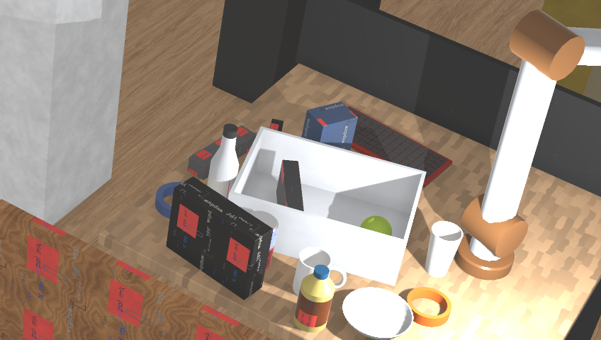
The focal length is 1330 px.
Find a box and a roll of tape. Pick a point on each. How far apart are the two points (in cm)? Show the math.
Box: pixel (219, 237), depth ≈ 263.9 cm
Roll of tape: pixel (434, 297), depth ≈ 275.8 cm
Offset in the image plane ≈ 45.8 cm
Depth offset = 275.8 - 263.9 = 11.9 cm
Straight-line distance = sqrt(offset in the image plane^2 + depth offset^2) = sqrt(45.8^2 + 11.9^2) = 47.3 cm
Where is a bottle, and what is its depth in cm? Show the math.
Location: (315, 300)
Opposite edges: (298, 294), (331, 302)
Span in the image = sqrt((331 - 298)^2 + (302 - 294)^2) = 34 px
Actual span ≈ 6.5 cm
Distance = focal length * actual span / span in the image = 1330 * 6.5 / 34 = 254.3 cm
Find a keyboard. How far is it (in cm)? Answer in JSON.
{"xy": [395, 147], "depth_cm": 315.3}
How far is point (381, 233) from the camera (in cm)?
272.0
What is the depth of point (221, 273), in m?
2.680
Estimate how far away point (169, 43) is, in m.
4.853
